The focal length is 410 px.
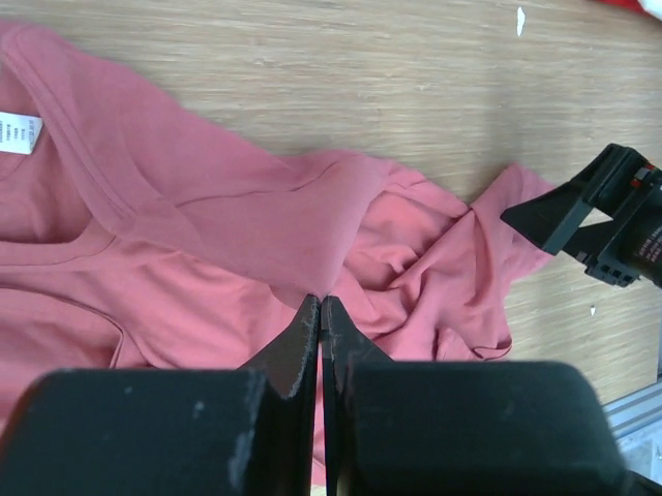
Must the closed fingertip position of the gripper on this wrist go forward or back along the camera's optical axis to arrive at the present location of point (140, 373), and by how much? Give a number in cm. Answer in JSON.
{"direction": "back", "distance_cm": 11.6}

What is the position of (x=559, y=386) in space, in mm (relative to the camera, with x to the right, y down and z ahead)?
(19, 11, 34)

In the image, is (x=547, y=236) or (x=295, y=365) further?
(x=547, y=236)

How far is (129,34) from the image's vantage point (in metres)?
0.30

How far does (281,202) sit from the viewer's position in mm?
328

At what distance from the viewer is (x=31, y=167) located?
0.28 meters

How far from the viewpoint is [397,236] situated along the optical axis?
41.0 centimetres

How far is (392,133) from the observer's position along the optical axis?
0.39 meters

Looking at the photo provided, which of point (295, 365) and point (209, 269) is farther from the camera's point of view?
point (209, 269)

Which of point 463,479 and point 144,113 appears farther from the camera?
point 144,113

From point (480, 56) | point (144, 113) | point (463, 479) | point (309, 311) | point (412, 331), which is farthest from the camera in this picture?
point (480, 56)

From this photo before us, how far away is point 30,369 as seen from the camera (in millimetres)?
299

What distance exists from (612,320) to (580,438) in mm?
667

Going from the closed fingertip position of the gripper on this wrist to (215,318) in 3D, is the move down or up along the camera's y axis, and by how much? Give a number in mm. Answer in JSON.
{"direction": "down", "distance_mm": 41}

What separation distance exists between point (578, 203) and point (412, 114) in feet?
0.56

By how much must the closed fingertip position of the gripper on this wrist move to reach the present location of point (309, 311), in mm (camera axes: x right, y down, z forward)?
(-3, 0, -30)

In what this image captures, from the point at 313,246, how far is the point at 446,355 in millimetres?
194

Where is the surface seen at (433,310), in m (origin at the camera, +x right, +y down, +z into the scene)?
(0.102, 0.061, 0.408)

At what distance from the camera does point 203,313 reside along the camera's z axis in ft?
1.13

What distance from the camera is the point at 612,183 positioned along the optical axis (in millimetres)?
317

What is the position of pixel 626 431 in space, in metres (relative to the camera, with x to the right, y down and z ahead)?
(0.453, 0.279, 0.617)

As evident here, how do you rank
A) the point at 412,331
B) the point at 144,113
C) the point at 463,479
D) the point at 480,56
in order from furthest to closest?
the point at 480,56, the point at 412,331, the point at 144,113, the point at 463,479

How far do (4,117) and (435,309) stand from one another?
1.260ft

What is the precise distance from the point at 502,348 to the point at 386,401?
0.50m

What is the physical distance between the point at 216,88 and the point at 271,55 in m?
0.06

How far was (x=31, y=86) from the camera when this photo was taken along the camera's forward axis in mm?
261

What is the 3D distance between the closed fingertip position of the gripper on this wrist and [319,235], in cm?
17.8
